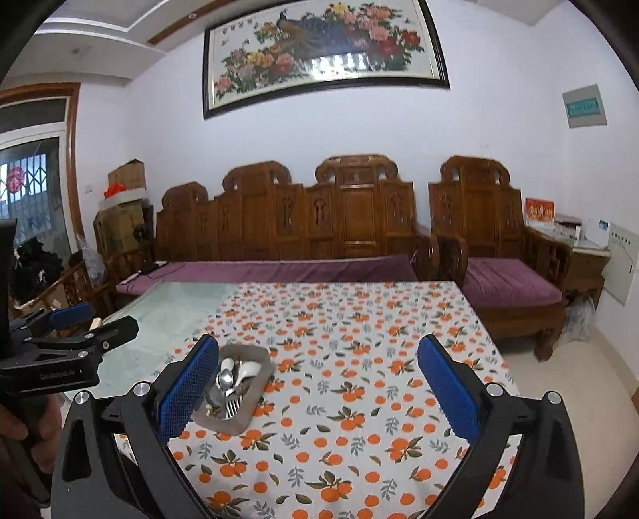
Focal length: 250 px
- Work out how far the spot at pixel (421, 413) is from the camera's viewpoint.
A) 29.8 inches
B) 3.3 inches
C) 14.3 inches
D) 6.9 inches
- C)
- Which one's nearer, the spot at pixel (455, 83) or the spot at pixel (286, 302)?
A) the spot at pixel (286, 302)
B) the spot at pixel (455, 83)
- A)
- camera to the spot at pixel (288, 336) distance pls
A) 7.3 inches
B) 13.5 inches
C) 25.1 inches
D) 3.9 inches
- C)
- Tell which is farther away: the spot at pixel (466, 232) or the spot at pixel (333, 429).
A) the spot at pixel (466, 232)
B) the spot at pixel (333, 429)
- A)
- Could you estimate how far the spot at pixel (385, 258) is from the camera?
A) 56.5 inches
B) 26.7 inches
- A)
